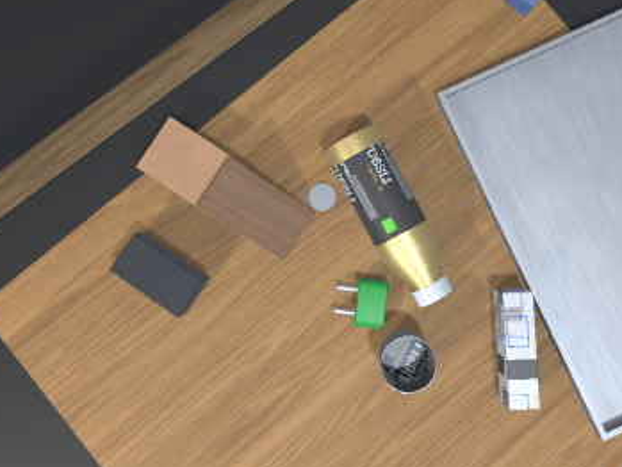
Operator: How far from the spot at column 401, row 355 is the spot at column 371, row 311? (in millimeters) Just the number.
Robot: 46
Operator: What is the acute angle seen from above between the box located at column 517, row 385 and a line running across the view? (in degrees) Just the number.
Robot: 88
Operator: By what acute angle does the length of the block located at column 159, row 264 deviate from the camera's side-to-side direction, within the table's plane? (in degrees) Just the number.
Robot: 34
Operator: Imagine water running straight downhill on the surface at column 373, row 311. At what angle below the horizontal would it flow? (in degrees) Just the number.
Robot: 0
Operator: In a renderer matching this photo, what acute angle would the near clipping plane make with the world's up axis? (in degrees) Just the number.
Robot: 87
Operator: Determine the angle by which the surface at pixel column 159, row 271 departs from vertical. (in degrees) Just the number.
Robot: 90
